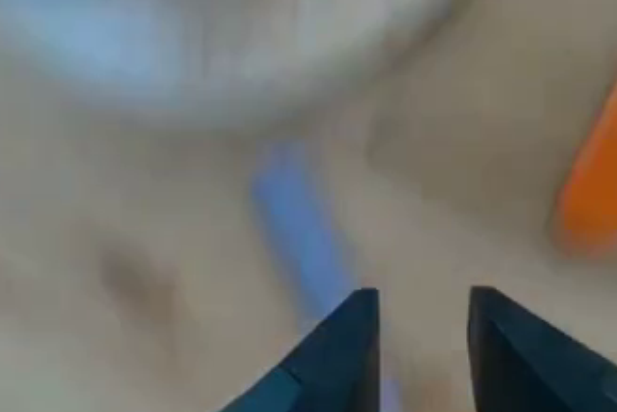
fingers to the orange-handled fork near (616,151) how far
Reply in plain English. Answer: The fingertips are 8.1 centimeters from the orange-handled fork near (616,151).
